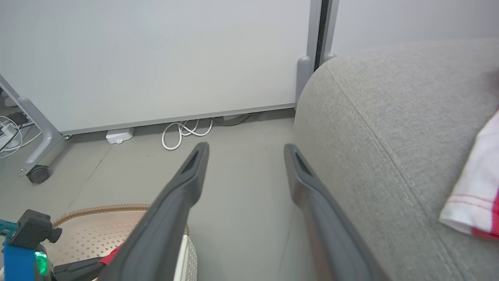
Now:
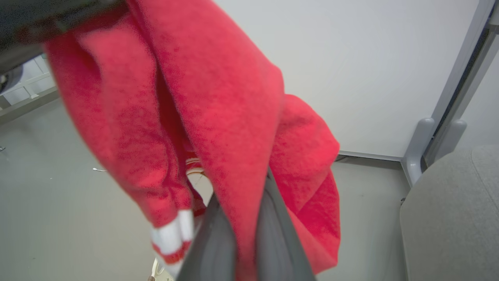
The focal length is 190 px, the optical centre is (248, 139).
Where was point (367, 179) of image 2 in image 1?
[270, 131]
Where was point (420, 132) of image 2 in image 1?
[301, 73]
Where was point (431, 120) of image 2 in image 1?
[307, 58]
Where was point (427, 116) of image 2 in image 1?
[302, 55]
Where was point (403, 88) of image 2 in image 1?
[274, 27]
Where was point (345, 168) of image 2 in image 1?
[250, 126]
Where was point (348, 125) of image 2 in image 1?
[237, 79]
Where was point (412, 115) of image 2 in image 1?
[290, 56]
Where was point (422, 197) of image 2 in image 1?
[299, 122]
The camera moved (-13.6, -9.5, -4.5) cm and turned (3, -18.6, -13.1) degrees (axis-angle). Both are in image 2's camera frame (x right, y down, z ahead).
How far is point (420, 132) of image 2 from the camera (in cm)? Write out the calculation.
Same point in image 1: (301, 73)
Lens distortion: too large to triangulate
Estimated depth ≈ 56.3 cm
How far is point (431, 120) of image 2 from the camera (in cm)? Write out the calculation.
Same point in image 1: (307, 58)
Lens distortion: too large to triangulate
Estimated depth ≈ 53.2 cm
